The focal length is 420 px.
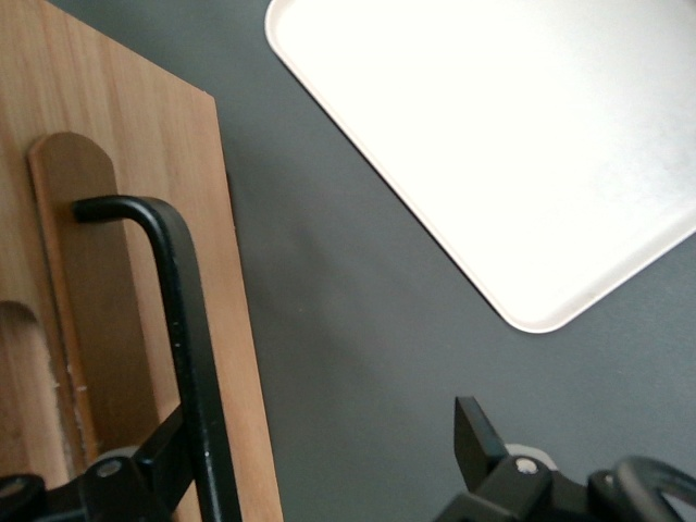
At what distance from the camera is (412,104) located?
367 mm

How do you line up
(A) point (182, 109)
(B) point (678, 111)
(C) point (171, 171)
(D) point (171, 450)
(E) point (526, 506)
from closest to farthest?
(E) point (526, 506), (D) point (171, 450), (C) point (171, 171), (A) point (182, 109), (B) point (678, 111)

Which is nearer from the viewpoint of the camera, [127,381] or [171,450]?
[171,450]

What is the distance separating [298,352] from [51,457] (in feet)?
0.969

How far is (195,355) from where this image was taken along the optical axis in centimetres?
12.4

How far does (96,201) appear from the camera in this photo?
0.138 m

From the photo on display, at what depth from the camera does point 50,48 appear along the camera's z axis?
0.501 ft

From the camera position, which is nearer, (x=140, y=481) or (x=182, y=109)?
(x=140, y=481)

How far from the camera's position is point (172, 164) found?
223 millimetres

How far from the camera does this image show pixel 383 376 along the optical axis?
0.404 m

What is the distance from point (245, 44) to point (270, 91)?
5.1 centimetres

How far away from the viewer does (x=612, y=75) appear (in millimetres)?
334

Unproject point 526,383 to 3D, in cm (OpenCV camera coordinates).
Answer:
(15.7, 11.1, 37.8)

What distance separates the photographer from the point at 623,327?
35.6cm

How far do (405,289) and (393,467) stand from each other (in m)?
0.179

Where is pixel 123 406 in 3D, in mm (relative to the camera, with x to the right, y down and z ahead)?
(-79, 50, 143)

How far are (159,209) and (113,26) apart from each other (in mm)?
400

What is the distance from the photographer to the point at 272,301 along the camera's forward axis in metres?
0.418

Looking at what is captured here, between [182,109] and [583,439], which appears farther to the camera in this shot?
[583,439]

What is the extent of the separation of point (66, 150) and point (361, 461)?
0.381m

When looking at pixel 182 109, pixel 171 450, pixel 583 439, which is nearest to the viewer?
pixel 171 450

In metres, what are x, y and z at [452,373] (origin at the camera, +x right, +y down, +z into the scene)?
(0.093, 0.105, 0.390)
